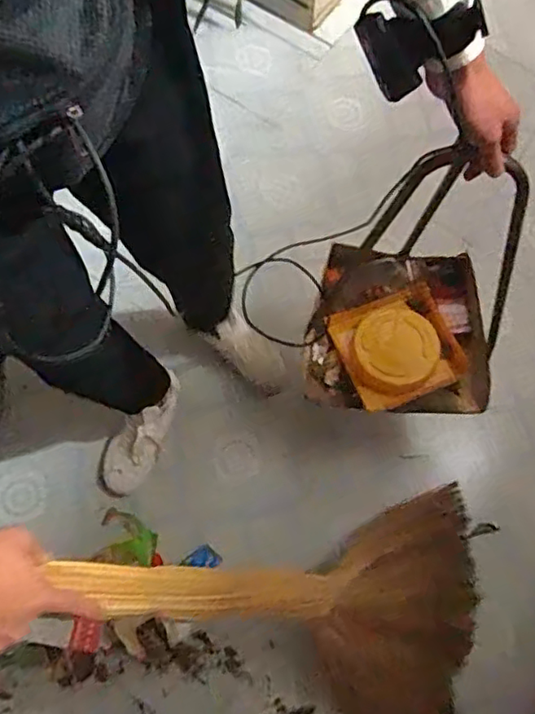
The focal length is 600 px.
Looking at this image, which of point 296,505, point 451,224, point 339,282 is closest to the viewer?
point 339,282

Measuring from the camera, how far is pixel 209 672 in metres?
1.129

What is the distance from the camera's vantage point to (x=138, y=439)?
3.838 feet

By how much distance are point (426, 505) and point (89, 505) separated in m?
0.674

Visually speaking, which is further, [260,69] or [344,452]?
[260,69]

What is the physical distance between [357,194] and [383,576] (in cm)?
90.5

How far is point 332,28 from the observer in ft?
5.348

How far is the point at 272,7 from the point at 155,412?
116.0 centimetres

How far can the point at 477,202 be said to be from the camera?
131.3cm

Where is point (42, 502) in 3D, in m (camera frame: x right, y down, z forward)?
(-0.440, 0.287, 1.237)

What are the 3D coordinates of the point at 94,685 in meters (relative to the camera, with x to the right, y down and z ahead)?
(-0.303, 0.584, 1.111)

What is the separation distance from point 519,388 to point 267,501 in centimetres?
64.2

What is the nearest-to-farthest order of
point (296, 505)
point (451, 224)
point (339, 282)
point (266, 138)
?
point (339, 282) < point (296, 505) < point (451, 224) < point (266, 138)

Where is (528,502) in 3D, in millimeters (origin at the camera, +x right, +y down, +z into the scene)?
(547, 303, 1225)

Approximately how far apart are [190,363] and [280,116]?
73.7 cm

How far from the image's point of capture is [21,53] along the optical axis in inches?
16.25

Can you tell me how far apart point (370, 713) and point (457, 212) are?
1.041 m

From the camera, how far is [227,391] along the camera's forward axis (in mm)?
1278

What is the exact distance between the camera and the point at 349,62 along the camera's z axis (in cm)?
159.0

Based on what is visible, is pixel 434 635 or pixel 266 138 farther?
pixel 266 138

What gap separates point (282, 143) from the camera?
1572 mm

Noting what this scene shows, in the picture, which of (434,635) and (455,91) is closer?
(455,91)

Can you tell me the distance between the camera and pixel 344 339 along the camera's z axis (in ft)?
3.537
